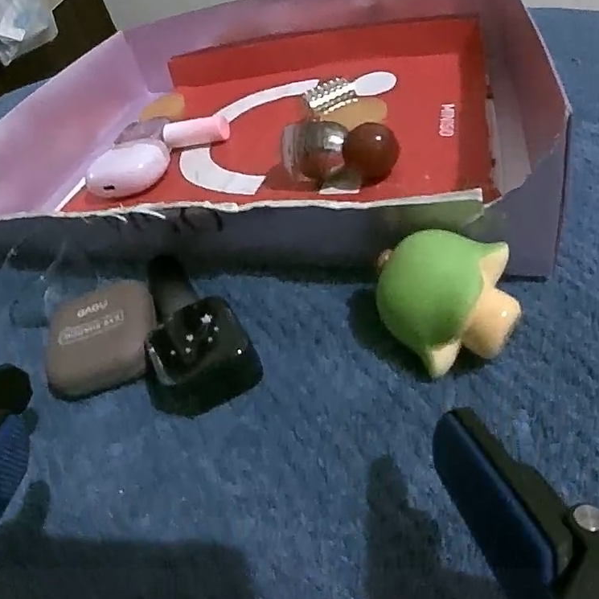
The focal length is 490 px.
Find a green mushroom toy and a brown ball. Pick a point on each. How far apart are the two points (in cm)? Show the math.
Green mushroom toy: at (439, 299), depth ≈ 13.5 cm
Brown ball: at (372, 150), depth ≈ 21.7 cm
Gap across the image ≈ 6.4 cm
Depth gap = 21.7 - 13.5 = 8.2 cm
Distance = √(gap across the image² + depth gap²) = √(6.4² + 8.2²) = 10.4 cm
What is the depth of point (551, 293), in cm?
15.3
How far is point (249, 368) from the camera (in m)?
0.165
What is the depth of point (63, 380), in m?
0.184
